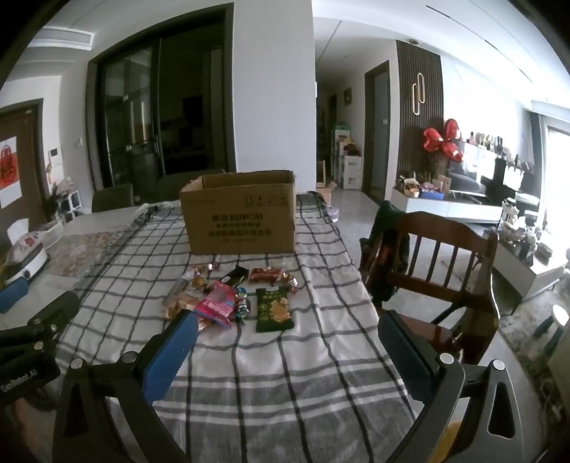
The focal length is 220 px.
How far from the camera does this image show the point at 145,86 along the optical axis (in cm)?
121.9

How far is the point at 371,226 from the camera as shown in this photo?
91.06 inches

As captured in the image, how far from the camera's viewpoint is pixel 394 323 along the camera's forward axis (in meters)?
0.087

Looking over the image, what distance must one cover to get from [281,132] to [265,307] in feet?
4.719

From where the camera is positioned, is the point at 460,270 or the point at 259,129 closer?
the point at 259,129

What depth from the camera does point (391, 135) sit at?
2.279 meters

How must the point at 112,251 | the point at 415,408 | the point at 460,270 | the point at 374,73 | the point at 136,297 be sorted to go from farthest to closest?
1. the point at 374,73
2. the point at 460,270
3. the point at 112,251
4. the point at 136,297
5. the point at 415,408

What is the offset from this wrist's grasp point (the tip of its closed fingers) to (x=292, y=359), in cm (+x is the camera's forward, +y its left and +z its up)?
(11.5, -0.4, -10.4)

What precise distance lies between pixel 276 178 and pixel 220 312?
1.160 ft

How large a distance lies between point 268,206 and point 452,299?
540 millimetres

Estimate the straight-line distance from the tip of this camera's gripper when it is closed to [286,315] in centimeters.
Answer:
18.5

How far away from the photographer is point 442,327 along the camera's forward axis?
0.539 metres

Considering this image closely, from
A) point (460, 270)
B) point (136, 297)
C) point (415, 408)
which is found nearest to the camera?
point (415, 408)

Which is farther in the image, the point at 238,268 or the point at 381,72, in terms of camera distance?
the point at 381,72

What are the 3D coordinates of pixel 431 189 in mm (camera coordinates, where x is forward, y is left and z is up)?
(2054, -1629, 636)

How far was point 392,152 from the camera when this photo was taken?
2.343m

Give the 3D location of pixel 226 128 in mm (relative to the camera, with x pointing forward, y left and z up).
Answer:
(1401, 452, 851)

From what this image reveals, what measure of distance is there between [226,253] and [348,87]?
14.943 feet

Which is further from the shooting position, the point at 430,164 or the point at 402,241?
the point at 430,164

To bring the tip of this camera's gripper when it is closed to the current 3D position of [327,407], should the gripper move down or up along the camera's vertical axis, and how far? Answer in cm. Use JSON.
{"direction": "down", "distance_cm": 13.8}

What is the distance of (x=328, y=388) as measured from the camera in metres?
0.207

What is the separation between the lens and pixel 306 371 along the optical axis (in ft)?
0.752

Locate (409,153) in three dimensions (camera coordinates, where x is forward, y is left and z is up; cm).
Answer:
(217.1, -143.9, 109.6)

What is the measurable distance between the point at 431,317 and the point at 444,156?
1963 millimetres

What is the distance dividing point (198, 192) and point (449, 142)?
2.762m

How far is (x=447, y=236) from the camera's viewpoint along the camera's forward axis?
464 mm

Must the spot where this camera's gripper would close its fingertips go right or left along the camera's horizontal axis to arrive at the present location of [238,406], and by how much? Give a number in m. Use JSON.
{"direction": "left", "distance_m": 0.055}
